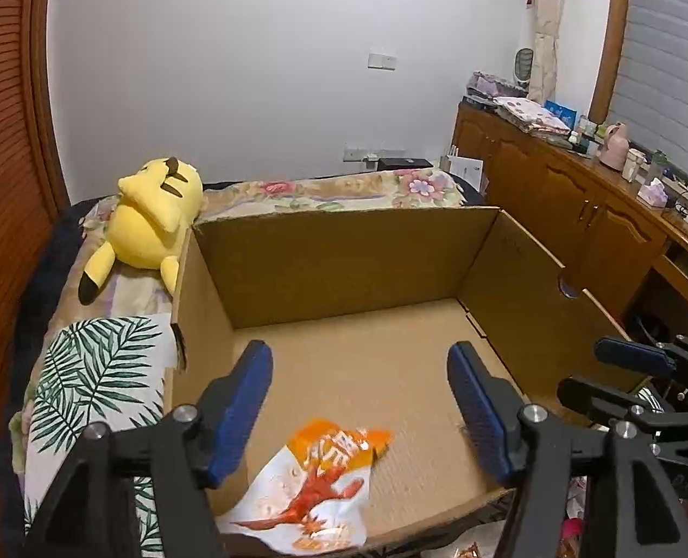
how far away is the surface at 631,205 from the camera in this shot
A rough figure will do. approximately 94 cm
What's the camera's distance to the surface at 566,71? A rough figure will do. approximately 137 cm
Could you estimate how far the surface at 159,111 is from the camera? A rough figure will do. approximately 146 cm
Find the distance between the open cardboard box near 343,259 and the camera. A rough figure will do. approximately 31 cm
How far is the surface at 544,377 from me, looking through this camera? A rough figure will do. approximately 27 cm
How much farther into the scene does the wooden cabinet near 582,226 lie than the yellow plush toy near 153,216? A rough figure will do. approximately 54 cm
